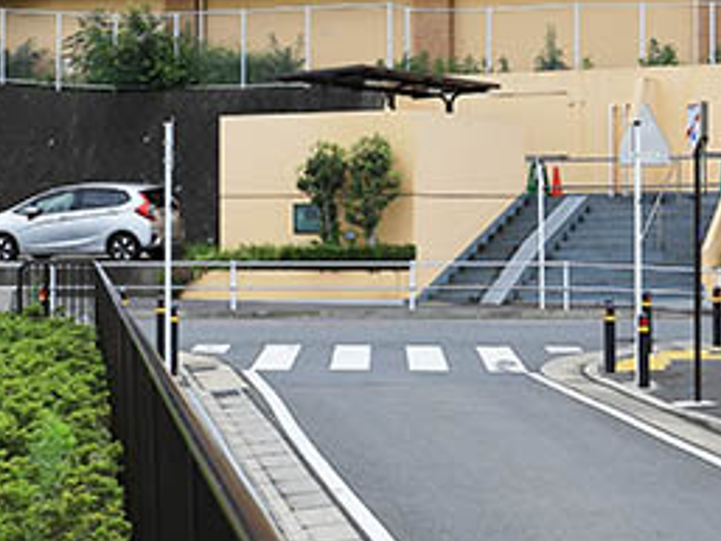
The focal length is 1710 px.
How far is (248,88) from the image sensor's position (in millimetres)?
40946

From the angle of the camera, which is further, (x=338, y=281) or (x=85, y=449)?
(x=338, y=281)

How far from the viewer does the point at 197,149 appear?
40.9m

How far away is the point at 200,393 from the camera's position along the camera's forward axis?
61.5 ft

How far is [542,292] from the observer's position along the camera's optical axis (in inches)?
1203

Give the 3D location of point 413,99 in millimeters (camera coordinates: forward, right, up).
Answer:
(39439, 1225, 3952)

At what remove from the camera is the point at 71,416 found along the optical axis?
35.0 ft

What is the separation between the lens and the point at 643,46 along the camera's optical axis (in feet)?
131

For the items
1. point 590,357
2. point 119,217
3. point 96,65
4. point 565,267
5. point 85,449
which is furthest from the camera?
point 96,65

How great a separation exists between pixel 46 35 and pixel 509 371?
26927 mm

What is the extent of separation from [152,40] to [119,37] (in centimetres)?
99

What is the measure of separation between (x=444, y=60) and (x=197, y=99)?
6074mm

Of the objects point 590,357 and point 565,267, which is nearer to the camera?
point 590,357

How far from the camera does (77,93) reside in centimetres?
4391

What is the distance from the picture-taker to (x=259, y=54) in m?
42.7

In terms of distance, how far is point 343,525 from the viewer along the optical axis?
38.1ft

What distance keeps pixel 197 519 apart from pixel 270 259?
95.9 feet

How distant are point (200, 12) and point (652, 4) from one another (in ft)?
39.2

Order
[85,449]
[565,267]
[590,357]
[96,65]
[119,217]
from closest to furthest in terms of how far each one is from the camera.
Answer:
[85,449] < [590,357] < [565,267] < [119,217] < [96,65]

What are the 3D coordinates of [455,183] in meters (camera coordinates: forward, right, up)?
(33.94, 1.89, 1.73)

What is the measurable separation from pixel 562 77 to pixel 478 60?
4.47 m

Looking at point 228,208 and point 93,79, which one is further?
point 93,79

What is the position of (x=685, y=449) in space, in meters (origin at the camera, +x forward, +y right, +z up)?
(14.73, 2.82, -1.56)
